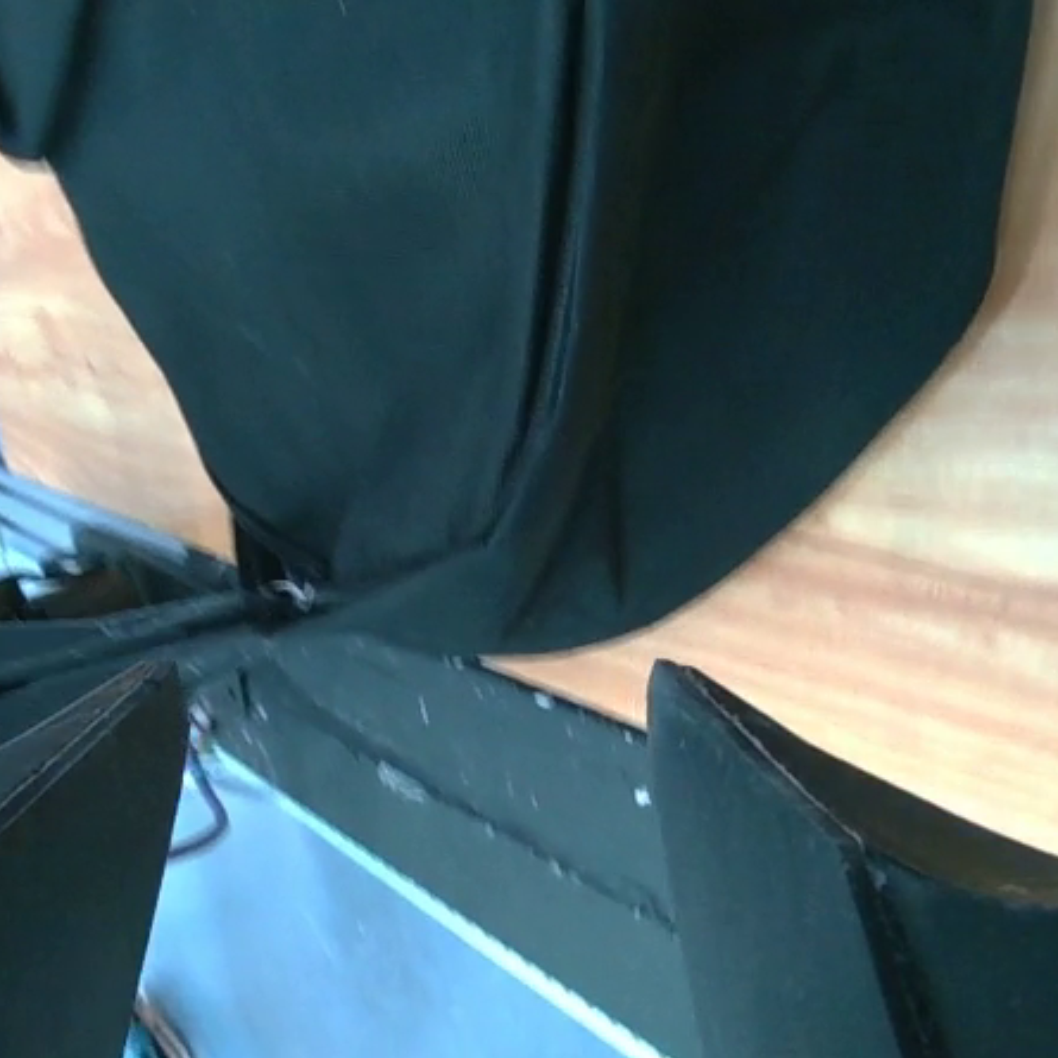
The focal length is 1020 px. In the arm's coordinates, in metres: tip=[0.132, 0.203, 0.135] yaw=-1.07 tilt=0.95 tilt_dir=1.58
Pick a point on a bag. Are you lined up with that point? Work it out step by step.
Bag: at (638, 262)
Going straight down, the gripper lands at: (839, 478)
Gap right in the image ≈ -0.040 m
Gap up in the image ≈ 0.042 m
Image right, in the arm's axes = (cos(yaw), sin(yaw)) = (cos(-1.07), sin(-1.07)) = (0.480, -0.877)
Image up, in the arm's axes = (-sin(yaw), cos(yaw)) = (0.877, 0.480)
Move = gap right × image right + gap up × image up = -0.040 × (0.480, -0.877) + 0.042 × (0.877, 0.480) = (0.018, 0.055) m
Target = tip + move = (0.132, 0.203) + (0.018, 0.055) = (0.150, 0.258) m
Length of the move = √(0.018² + 0.055²) = 0.058 m
Lined up (within 0.02 m)? 0.058 ≥ 0.02, so no
